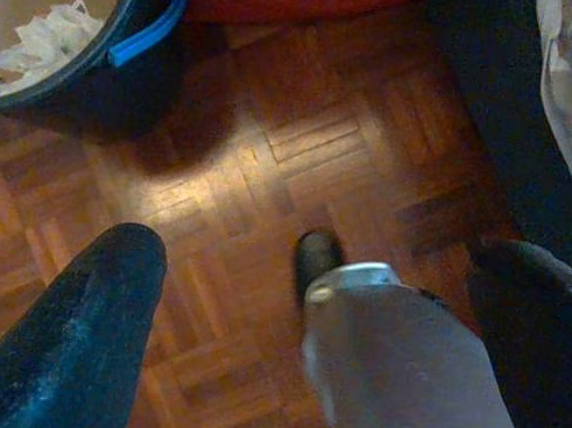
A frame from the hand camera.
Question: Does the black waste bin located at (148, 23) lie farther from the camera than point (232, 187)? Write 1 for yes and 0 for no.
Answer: 0

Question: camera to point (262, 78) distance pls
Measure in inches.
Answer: about 25.2 in

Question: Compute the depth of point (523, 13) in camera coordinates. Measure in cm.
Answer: about 41.3 cm

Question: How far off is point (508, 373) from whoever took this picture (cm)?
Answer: about 8.5 cm

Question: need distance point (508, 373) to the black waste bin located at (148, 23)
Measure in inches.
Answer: about 15.3 in

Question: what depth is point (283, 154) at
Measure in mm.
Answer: about 638 mm

